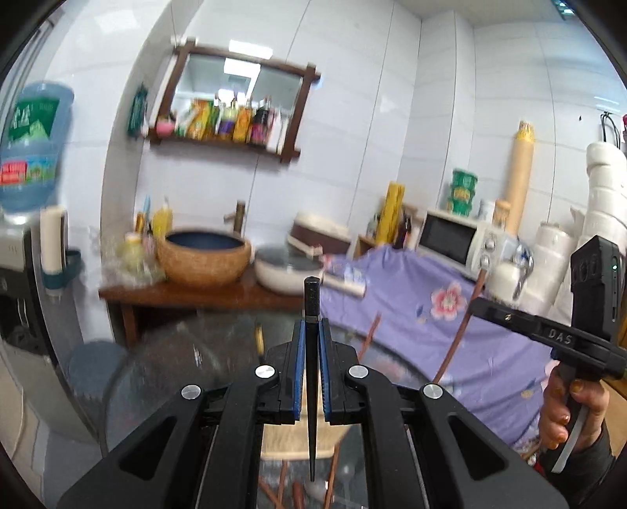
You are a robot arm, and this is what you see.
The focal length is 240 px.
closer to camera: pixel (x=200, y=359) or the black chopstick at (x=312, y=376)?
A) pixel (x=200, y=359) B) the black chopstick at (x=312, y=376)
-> B
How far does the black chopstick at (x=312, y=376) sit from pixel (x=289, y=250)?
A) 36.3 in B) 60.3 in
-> A
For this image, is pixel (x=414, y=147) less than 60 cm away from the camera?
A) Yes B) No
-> B
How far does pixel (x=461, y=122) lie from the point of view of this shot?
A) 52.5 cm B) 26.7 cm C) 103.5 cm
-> C
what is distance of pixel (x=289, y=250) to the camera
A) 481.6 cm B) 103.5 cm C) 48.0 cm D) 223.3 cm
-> B
